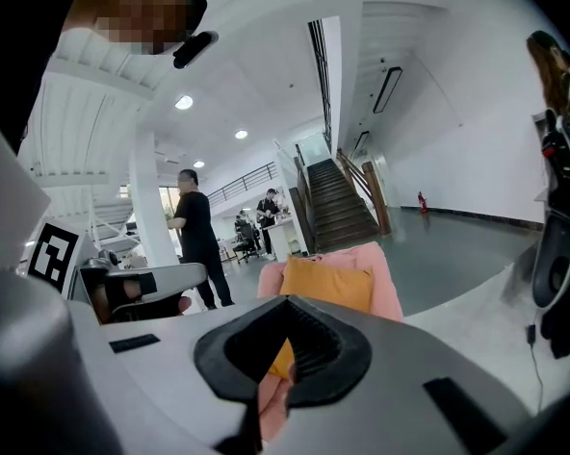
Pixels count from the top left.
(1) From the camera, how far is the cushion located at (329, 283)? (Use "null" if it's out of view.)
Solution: 52 centimeters.
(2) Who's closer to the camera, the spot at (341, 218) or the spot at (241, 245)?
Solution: The spot at (341, 218) is nearer the lens.
